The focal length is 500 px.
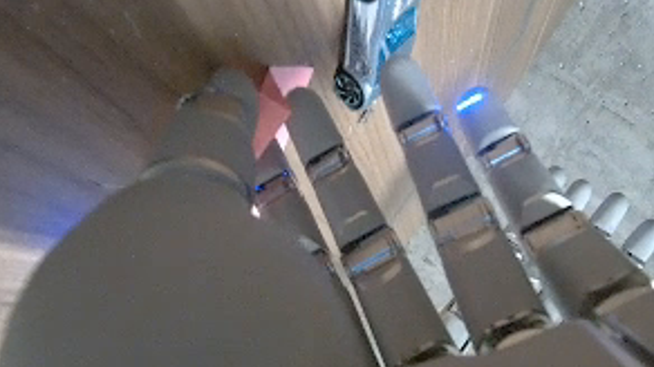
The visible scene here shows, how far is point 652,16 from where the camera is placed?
73.4 cm

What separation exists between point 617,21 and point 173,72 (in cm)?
80.1

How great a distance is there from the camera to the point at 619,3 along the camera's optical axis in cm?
75.3

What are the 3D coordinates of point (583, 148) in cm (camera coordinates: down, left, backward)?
(-4.2, -36.3, -71.9)

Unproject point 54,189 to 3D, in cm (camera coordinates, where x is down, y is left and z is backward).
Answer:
(0.1, 5.7, -10.3)

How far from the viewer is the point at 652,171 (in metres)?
0.689

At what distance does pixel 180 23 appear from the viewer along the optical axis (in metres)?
0.109

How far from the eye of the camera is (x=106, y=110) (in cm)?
10.4

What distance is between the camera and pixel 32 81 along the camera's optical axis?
0.088 meters

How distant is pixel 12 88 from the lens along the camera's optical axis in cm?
8.6

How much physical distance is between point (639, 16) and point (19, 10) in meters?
0.844

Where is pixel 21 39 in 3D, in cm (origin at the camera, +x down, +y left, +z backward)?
(-2.1, 5.0, -8.3)

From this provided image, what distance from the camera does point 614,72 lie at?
73.5 centimetres

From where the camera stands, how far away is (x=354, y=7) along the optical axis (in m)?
0.156
